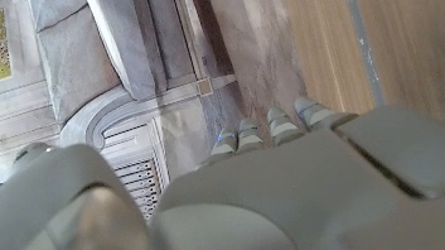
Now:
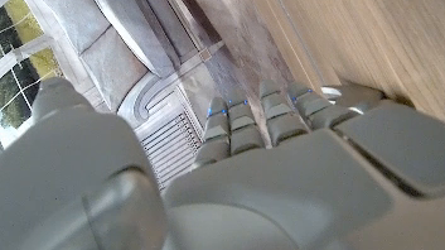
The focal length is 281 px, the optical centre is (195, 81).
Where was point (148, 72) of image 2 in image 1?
[119, 85]
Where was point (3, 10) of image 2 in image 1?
out of view
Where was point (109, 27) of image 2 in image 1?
[84, 6]
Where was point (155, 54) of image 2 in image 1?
[136, 64]
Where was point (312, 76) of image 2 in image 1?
hidden
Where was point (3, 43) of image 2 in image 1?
out of view
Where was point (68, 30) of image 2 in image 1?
out of view
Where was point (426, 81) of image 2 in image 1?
out of view
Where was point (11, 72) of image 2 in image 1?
out of view
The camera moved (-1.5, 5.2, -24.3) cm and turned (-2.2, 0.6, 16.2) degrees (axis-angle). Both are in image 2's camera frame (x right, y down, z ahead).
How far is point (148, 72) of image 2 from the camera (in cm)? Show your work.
Same point in image 1: (119, 85)
Lens distortion: small
With the camera's turn undone = (119, 85) rotated by (2.2, -0.6, -16.2) degrees = (119, 96)
Disparity in x = 119 − 148 = -29 px
Pixels from centre = 119 − 195 = -76 px
Depth = (focal length × move right − pixels from centre × move ahead) / disparity = (281 × (-1.5) − (-76) × (-24.3)) / (-29) = (-421.5 − 1846.8) / (-29) = -2268.3 / (-29) = 78.2 cm
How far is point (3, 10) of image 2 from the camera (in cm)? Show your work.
Same point in image 1: out of view, so can't triangulate
Depth by eye ≈ 88.6 cm
